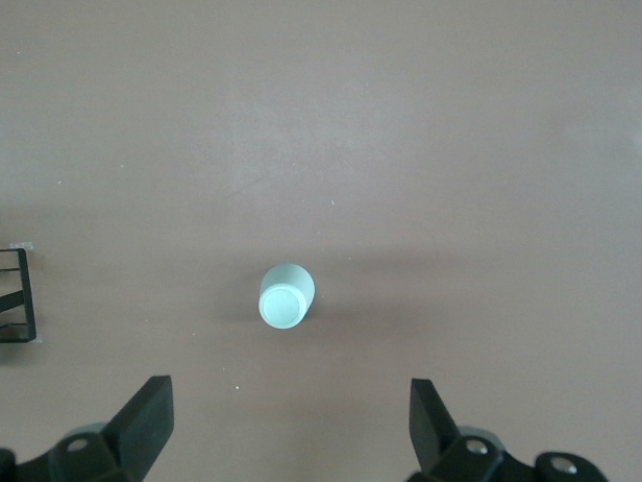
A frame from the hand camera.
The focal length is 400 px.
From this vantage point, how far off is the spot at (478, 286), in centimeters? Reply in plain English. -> From the viewpoint of this photo, the spot at (478, 286) is 56.1 cm away.
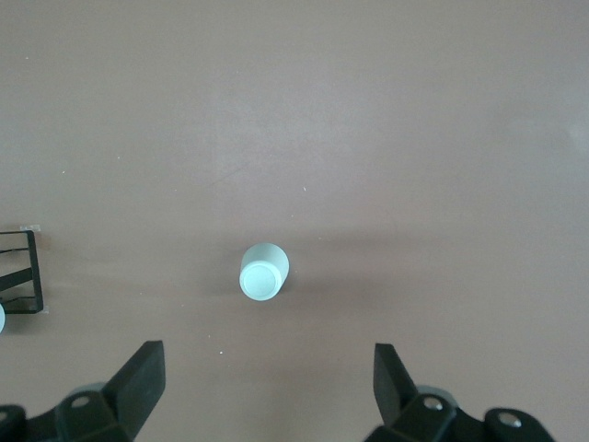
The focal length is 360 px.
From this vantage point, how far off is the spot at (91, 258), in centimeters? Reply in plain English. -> From the viewpoint of this photo, the spot at (91, 258) is 55.8 cm away.
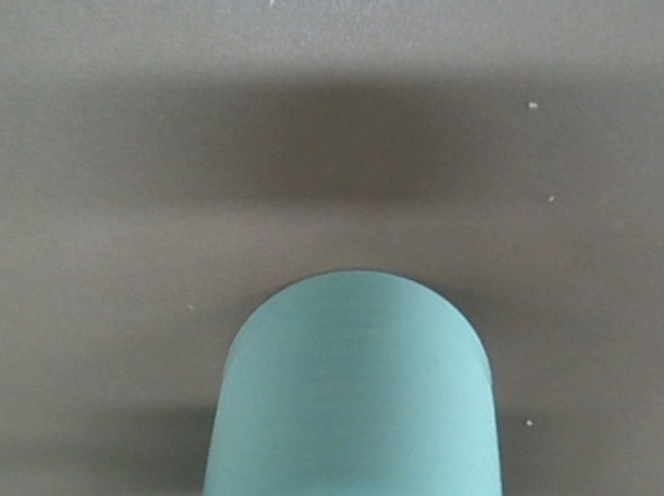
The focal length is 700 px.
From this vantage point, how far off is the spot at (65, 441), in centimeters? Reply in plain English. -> From the viewpoint of this photo, the spot at (65, 441) is 19.9 cm away.
